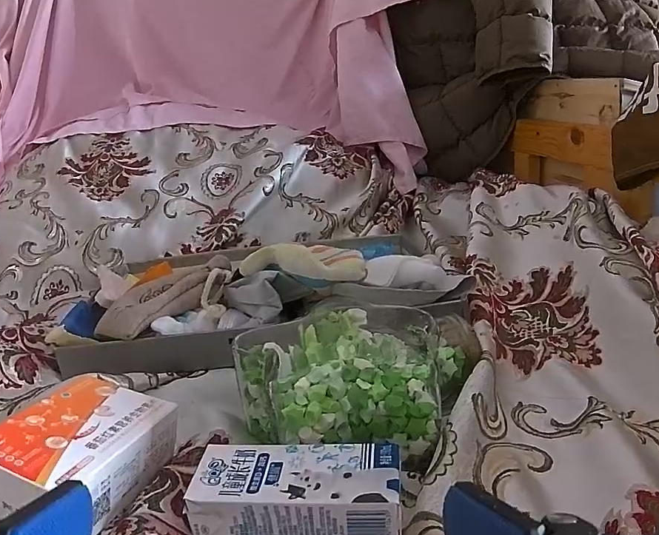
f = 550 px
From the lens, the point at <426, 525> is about 26 cm away.
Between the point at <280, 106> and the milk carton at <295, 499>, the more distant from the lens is the point at <280, 106>.
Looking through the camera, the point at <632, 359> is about 36 cm away.
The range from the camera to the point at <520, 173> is 86 cm.
